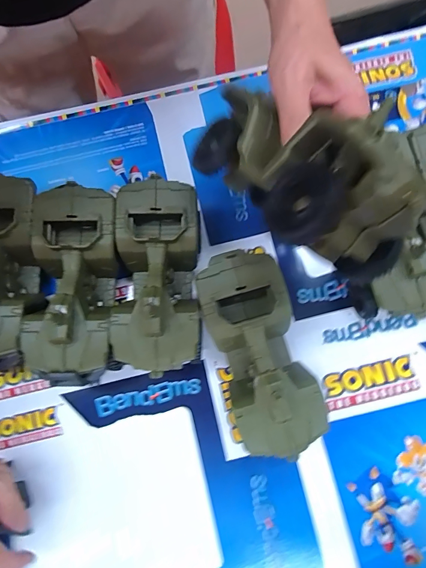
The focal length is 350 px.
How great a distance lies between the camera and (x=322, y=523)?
343mm

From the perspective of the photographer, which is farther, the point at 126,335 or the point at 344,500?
the point at 344,500

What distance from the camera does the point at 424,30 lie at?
1.409 ft

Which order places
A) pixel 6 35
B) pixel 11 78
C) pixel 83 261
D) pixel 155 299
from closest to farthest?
pixel 155 299, pixel 83 261, pixel 6 35, pixel 11 78

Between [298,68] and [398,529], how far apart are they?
0.412m

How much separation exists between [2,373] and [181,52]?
46.4 cm

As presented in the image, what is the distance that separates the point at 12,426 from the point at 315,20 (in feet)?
1.449

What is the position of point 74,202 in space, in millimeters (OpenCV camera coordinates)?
(-131, -78, 336)

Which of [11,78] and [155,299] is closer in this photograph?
[155,299]

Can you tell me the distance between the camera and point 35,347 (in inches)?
12.34

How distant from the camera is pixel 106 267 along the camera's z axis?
0.349m

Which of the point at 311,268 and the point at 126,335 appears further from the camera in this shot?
the point at 311,268

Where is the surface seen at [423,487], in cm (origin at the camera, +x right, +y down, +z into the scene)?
(20.6, 19.9, 34.8)

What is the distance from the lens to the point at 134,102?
1.406 feet

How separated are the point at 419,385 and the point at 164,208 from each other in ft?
1.030

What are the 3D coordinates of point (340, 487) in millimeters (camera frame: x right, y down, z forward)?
(126, 201, 351)

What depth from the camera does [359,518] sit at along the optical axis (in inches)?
13.58

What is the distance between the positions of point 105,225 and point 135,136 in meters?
0.148

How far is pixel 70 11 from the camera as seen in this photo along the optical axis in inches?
15.40

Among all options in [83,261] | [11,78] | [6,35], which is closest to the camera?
[83,261]

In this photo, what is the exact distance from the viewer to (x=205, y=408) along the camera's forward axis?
0.366 m

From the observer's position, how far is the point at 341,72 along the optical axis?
22.9cm

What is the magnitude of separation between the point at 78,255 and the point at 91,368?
0.345 ft
